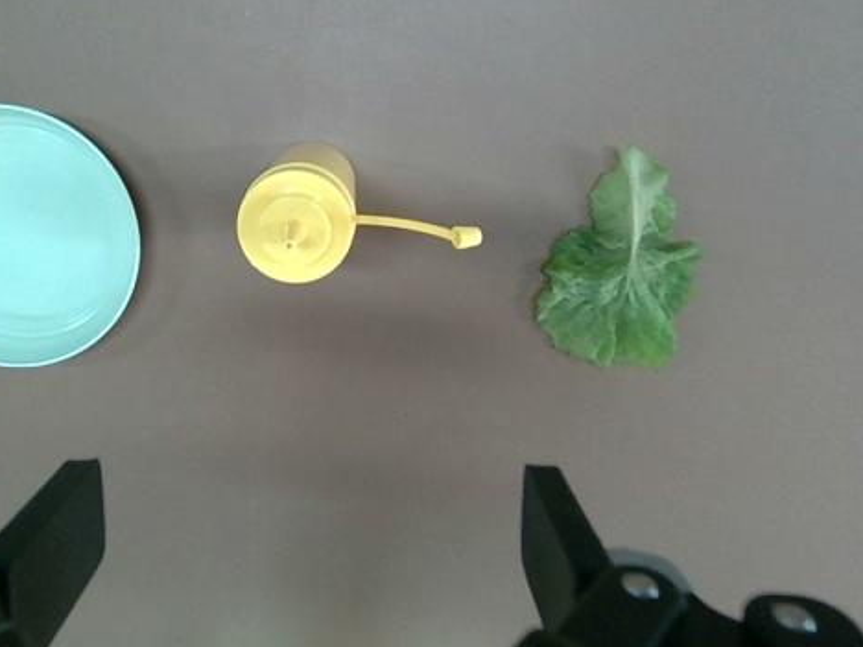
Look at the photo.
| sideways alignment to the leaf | Right: 20.0 cm. |
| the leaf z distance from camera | 52.8 cm. |
